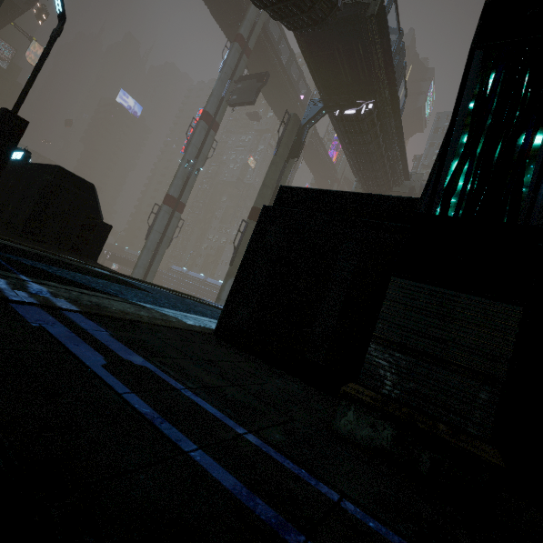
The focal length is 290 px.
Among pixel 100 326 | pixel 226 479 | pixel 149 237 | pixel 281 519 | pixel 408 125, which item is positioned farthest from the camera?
pixel 408 125

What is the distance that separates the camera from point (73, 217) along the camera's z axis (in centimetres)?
778

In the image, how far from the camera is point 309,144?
49902 mm

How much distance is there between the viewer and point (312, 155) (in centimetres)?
5312

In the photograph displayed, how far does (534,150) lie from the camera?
205 cm

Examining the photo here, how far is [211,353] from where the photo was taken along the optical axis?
8.08 ft

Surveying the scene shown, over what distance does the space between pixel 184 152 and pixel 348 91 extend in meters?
15.3

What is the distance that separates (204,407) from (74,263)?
5718mm

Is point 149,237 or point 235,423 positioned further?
point 149,237

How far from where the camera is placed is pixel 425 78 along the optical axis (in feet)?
220

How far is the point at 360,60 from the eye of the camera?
18.4 meters

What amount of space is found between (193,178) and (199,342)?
93.8 ft

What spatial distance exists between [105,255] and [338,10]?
57112 mm

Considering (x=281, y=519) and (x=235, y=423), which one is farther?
(x=235, y=423)

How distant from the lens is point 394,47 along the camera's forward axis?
64.0ft

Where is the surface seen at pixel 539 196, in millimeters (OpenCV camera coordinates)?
(1549, -431, 1681)

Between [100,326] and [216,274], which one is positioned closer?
[100,326]

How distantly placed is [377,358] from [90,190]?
347 inches

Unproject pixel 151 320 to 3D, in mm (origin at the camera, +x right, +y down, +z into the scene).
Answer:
(-1153, 470, 2788)

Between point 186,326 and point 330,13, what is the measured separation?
719 inches

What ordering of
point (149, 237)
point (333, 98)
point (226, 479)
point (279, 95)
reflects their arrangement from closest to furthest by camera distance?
point (226, 479)
point (333, 98)
point (149, 237)
point (279, 95)

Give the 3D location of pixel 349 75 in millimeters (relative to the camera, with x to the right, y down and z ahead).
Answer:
(5267, -13289, 19665)

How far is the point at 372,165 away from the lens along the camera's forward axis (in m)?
26.7
